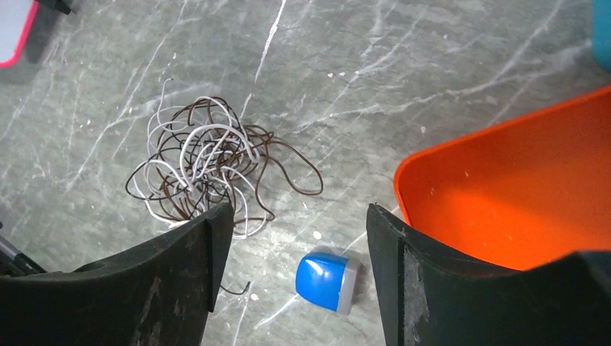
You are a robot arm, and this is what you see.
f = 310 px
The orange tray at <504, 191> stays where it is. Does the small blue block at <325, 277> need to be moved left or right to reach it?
Right.

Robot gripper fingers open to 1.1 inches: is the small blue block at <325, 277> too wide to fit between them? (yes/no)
Yes.

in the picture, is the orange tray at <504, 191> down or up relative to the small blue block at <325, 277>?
Up.

